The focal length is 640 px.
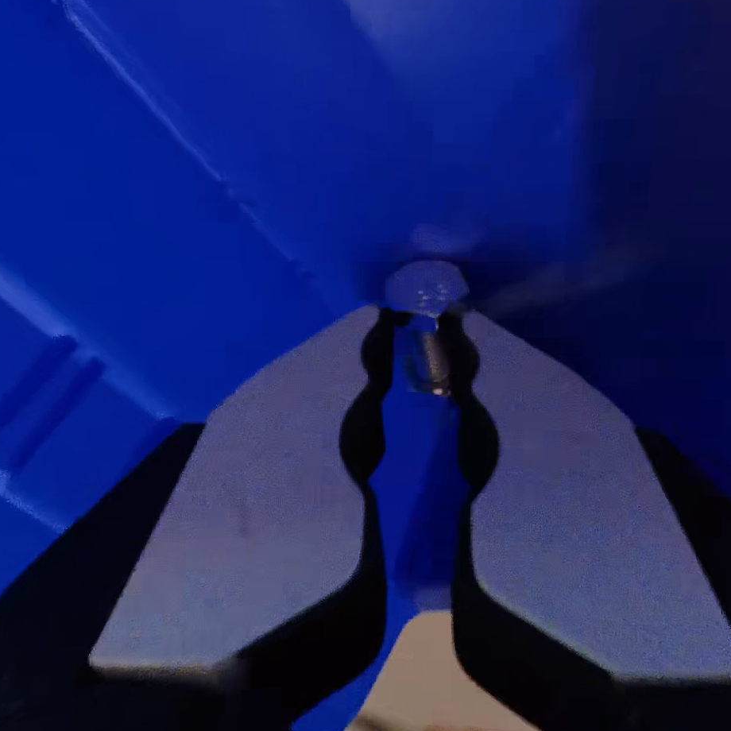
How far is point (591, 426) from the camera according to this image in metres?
0.091

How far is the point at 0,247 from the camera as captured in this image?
0.372 ft

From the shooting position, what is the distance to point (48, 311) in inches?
4.60

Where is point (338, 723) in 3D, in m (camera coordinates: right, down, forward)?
(-0.005, 0.077, 0.137)

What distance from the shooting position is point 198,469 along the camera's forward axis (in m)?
0.088

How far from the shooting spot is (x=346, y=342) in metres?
0.114

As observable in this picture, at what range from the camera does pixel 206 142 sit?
14.0 centimetres

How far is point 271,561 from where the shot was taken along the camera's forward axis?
0.075 m

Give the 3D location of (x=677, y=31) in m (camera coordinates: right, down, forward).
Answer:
(0.049, -0.052, 0.096)

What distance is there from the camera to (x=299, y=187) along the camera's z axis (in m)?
0.141

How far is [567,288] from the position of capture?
13.7 centimetres

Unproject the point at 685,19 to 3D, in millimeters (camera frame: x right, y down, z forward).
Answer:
(50, -53, 95)
